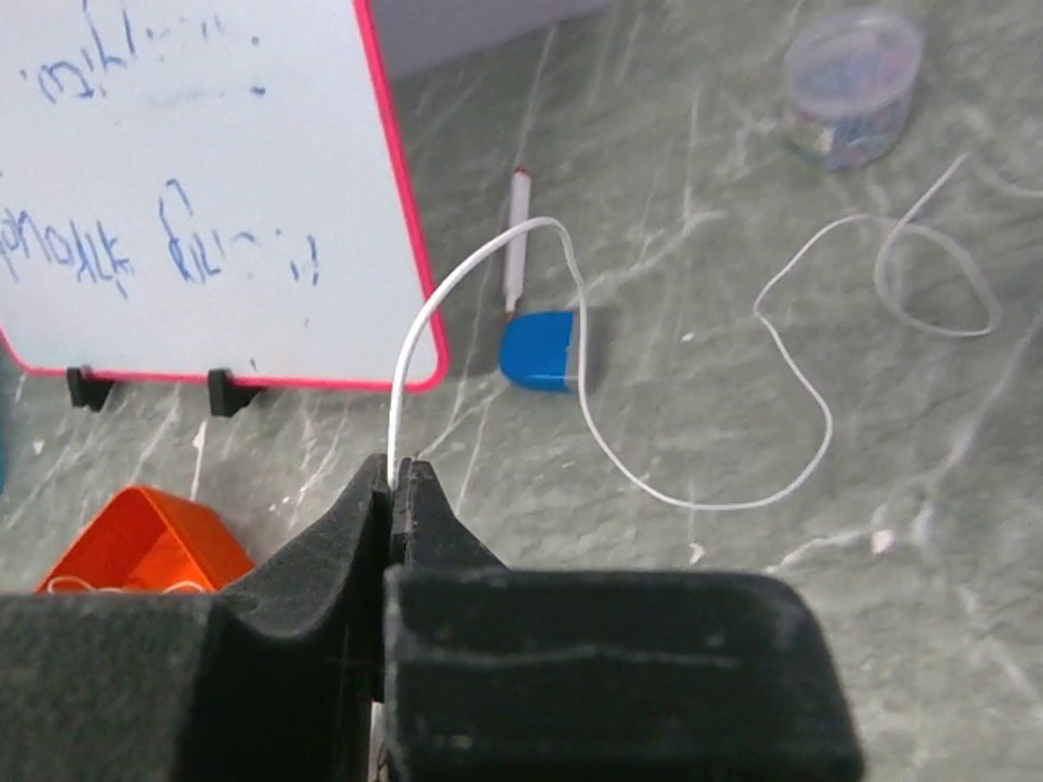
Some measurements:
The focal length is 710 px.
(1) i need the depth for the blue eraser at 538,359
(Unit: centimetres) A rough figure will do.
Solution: 39 cm
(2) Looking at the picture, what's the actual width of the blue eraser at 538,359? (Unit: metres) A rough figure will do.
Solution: 0.04 m
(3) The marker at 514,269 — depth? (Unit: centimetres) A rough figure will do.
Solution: 44 cm
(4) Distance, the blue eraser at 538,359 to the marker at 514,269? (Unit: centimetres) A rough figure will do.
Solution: 7 cm
